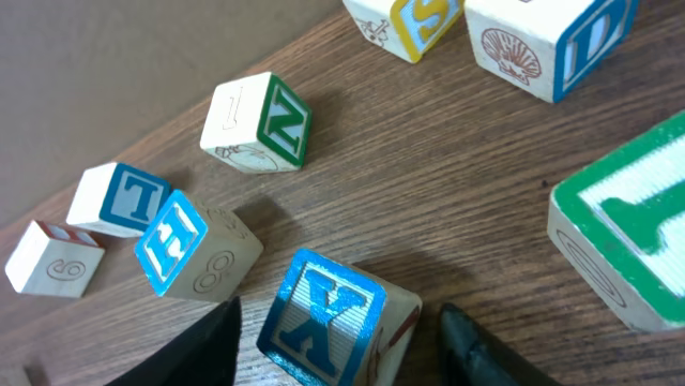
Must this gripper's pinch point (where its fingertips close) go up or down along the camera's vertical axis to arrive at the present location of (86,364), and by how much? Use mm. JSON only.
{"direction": "down", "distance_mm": 52}

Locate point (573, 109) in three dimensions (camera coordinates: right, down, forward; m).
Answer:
(0.071, -0.025, 0.105)

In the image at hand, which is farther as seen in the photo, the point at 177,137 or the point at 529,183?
the point at 177,137

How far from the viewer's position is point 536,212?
100 mm

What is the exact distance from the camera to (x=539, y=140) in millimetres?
106

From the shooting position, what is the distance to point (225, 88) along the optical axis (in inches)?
5.65

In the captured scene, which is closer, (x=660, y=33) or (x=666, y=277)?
(x=666, y=277)

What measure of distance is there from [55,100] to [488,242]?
0.770 ft

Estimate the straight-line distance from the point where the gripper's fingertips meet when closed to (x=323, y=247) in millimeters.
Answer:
39

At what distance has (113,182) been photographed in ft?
0.54

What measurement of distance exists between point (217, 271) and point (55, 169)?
20.0 cm

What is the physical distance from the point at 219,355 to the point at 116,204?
0.12 m

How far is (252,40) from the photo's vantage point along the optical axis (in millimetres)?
183

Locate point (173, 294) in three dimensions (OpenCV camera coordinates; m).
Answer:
(-0.058, 0.036, 0.121)

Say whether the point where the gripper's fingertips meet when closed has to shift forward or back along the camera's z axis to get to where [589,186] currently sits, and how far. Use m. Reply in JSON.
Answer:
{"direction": "back", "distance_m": 0.026}

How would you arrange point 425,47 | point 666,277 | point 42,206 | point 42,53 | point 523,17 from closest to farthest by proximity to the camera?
point 666,277
point 523,17
point 425,47
point 42,53
point 42,206

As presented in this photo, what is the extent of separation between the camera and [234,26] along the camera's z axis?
0.572 ft

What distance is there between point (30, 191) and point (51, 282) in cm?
12.3

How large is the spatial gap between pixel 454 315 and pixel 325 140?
3.53 inches

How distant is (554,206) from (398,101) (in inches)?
3.11

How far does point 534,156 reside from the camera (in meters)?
0.10

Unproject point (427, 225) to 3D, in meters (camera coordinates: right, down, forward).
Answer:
(0.029, 0.011, 0.114)

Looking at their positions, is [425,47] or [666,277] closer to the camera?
[666,277]

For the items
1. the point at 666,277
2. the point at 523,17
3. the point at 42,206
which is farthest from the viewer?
the point at 42,206

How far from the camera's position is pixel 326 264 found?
91mm

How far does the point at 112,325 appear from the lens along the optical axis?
174 millimetres

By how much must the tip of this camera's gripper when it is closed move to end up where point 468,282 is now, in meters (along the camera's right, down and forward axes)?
(0.038, -0.008, 0.007)
